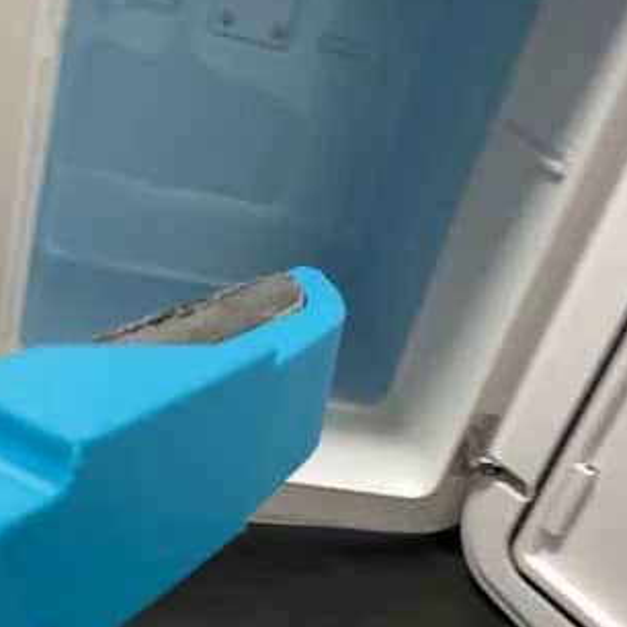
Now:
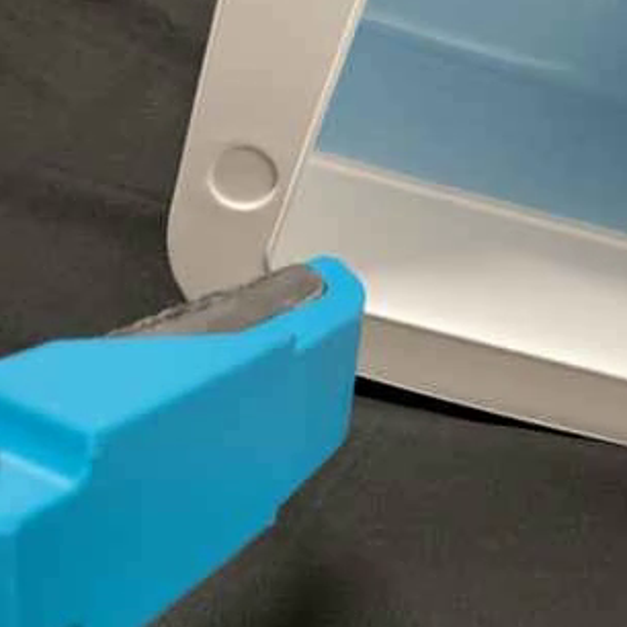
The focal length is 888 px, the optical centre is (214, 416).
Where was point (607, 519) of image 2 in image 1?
[245, 574]
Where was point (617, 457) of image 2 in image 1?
[258, 535]
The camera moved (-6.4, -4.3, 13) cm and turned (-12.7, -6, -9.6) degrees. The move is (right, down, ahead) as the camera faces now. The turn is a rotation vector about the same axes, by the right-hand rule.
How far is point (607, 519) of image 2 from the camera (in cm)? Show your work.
In image 1: (245, 574)
Lens distortion: small
Without the rotation = (245, 574) rotated by (12.7, 6, 9.6) degrees = (327, 387)
Shift in x = 327 - 607 = -280 px
Pixels from centre = 327 - 214 = 113 px
Depth = (focal length * move right - pixels from centre * move ahead) / shift = (888 * (-6.4) - 113 * 13) / (-280) = (-5683.2 - 1469) / (-280) = -7152.2 / (-280) = 25.5 cm
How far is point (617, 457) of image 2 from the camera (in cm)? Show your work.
In image 1: (258, 535)
Lens distortion: small
Without the rotation = (258, 535) rotated by (12.7, 6, 9.6) degrees = (347, 352)
Shift in x = 347 - 617 = -270 px
Pixels from centre = 347 - 214 = 133 px
Depth = (focal length * move right - pixels from centre * move ahead) / shift = (888 * (-6.4) - 133 * 13) / (-270) = (-5683.2 - 1729) / (-270) = -7412.2 / (-270) = 27.5 cm
